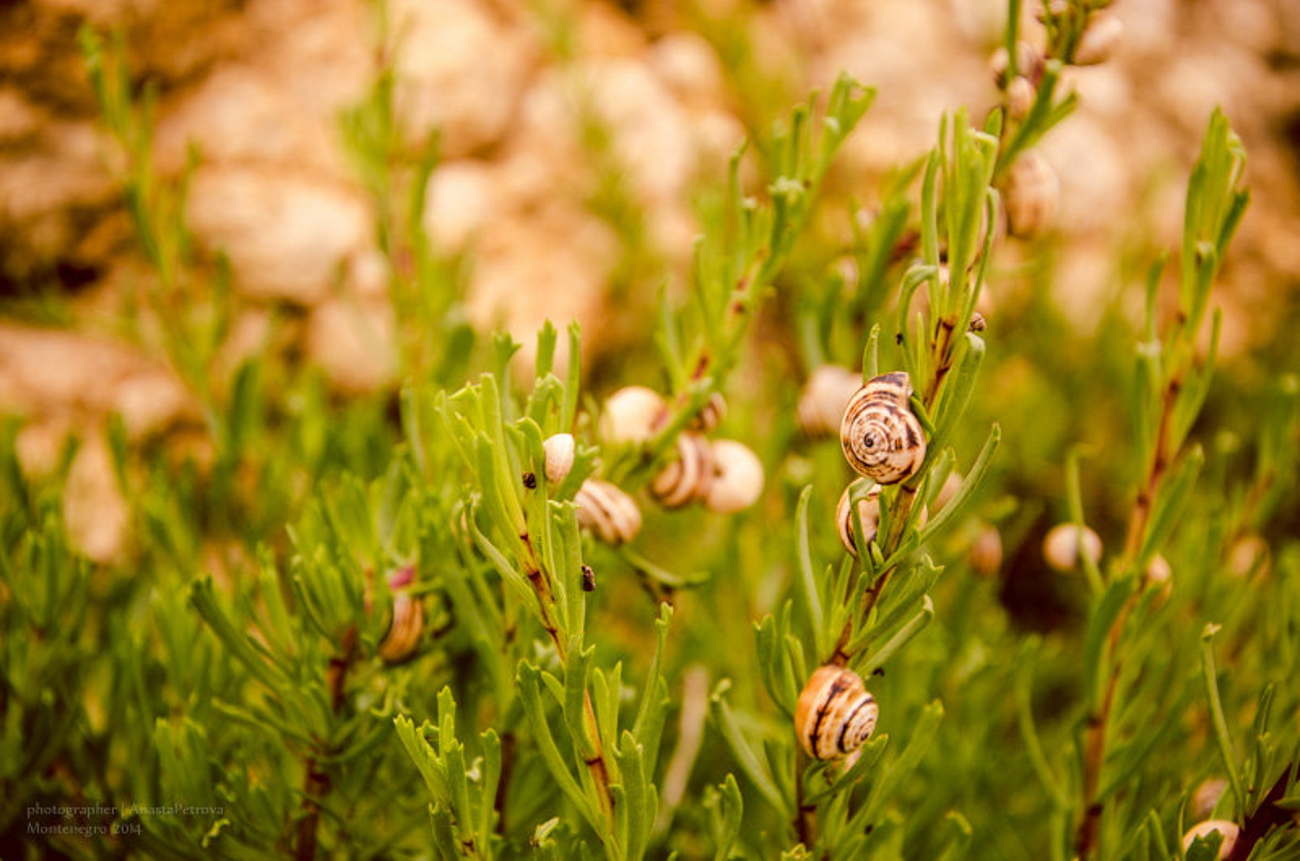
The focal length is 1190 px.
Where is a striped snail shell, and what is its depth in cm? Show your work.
Position in the image: (883, 431)
Opposite edges: (879, 377), (886, 483)
Size in the image = sqrt((886 - 879)^2 + (483 - 377)^2) = 106 px
Real size ≈ 1.5 cm
Depth = focal length * real size / size in the image = 1190 * 1.5 / 106 = 16.8 cm
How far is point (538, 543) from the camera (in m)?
0.18
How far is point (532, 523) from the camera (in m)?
0.18
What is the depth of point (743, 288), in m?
0.23
